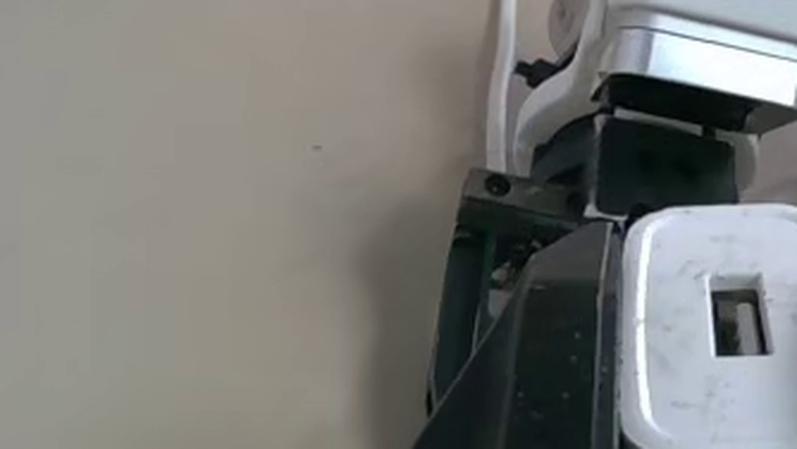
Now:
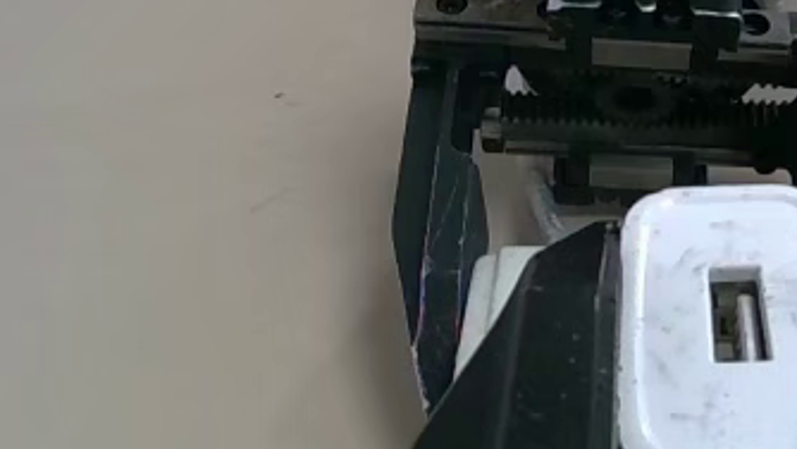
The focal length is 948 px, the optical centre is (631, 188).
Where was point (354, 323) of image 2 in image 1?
[364, 395]
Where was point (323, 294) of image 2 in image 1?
[338, 362]
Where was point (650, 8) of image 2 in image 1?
hidden
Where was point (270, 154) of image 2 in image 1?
[295, 210]
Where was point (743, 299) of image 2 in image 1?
moved
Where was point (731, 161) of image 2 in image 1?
hidden
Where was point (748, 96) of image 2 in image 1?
hidden
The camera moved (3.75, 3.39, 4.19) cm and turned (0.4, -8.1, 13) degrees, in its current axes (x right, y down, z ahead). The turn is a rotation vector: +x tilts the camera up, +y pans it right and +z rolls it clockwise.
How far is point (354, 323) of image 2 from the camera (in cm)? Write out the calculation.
Same point in image 1: (364, 395)
Lens distortion: small
With the camera's turn undone = (364, 395) rotated by (-0.4, 8.1, -13) degrees = (555, 435)
Disparity in x = 555 − 354 = 201 px
Pixels from centre = 555 − 631 = -76 px
Depth = (focal length × move right − pixels from centre × move ahead) ÷ disparity = (948 × 3.75 − (-76) × 4.19) ÷ 201 = (3555 − (-318.44)) ÷ 201 = 3873.44 ÷ 201 = 19.3 cm
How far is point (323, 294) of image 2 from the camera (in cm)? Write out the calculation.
Same point in image 1: (338, 362)
Lens distortion: small
With the camera's turn undone = (338, 362) rotated by (-0.4, 8.1, -13) degrees = (524, 408)
Disparity in x = 524 − 323 = 201 px
Pixels from centre = 524 − 631 = -107 px
Depth = (focal length × move right − pixels from centre × move ahead) ÷ disparity = (948 × 3.75 − (-107) × 4.19) ÷ 201 = (3555 − (-448.33)) ÷ 201 = 4003.33 ÷ 201 = 19.9 cm
